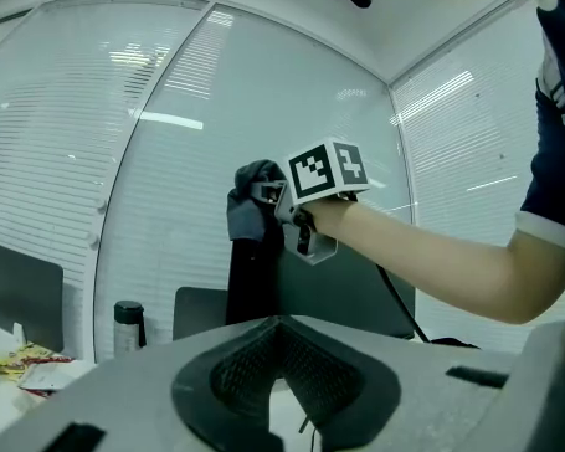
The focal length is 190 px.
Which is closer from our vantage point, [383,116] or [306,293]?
[306,293]

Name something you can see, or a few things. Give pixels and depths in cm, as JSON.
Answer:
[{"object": "cloth", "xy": [247, 201], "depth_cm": 33.8}, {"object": "monitor", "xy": [354, 294], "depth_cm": 43.5}]

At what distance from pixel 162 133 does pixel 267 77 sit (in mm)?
507

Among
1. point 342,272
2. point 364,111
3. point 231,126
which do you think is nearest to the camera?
point 342,272

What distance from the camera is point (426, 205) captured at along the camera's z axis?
0.856 meters

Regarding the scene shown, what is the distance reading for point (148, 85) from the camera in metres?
0.461

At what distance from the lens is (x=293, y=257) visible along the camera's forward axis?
0.382 metres

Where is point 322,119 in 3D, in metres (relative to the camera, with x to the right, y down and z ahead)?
(0.178, -0.469, 0.755)

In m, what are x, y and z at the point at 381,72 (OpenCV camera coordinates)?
(0.745, -1.134, 1.068)

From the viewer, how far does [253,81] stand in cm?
64.5

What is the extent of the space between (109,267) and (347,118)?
3.610 feet

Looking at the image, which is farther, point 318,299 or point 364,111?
point 364,111

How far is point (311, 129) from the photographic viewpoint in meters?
0.717

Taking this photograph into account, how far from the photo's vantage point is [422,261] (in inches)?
6.78

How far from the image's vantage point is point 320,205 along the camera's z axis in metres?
0.242

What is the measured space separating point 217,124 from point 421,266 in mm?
652

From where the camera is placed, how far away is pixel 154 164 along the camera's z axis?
1.512 ft

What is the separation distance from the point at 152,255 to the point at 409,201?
1.190 m
